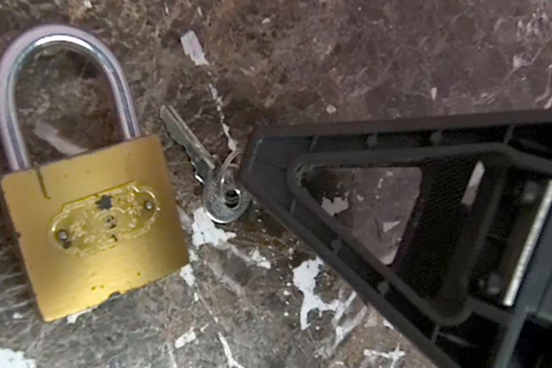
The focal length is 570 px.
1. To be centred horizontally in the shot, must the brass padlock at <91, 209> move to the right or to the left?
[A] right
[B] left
[A]
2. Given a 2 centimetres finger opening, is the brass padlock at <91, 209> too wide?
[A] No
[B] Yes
[B]
